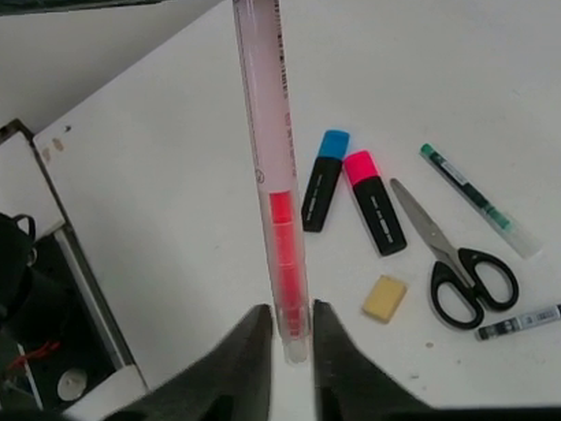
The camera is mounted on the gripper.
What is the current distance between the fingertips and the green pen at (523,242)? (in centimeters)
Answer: 32.2
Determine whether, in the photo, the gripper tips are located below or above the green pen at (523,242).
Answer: below
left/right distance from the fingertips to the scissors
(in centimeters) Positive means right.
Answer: 12.0
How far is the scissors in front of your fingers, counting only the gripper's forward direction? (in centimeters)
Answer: 17.9
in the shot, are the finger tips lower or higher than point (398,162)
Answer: lower
